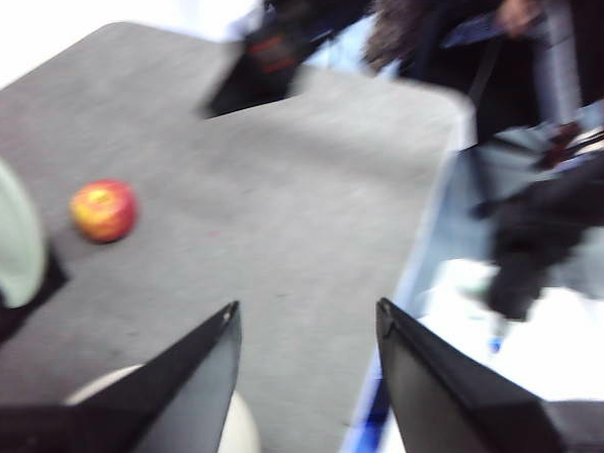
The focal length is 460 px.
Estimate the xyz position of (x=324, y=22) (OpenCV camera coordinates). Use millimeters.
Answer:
(17, -159, 358)

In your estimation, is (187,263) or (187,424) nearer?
(187,424)

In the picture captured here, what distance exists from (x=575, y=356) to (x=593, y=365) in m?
0.019

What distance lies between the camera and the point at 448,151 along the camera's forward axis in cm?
71.8

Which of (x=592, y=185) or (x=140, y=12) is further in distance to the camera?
(x=140, y=12)

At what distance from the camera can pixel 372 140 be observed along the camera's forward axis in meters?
0.734

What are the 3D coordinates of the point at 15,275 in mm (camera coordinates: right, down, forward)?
(-310, 53, 506)

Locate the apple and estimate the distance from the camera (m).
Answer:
(105, 209), 0.548 m

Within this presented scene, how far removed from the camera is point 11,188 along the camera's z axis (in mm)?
426

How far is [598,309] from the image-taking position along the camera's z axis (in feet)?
1.714

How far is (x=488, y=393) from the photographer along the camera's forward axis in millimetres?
80

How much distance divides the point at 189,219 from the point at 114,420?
56.9 cm

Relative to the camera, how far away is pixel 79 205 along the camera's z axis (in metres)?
0.547

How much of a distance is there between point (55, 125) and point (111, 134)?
0.325ft

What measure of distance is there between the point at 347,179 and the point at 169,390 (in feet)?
1.986

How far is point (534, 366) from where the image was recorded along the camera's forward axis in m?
0.481

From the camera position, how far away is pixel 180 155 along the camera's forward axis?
2.316 feet

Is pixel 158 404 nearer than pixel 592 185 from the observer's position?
Yes
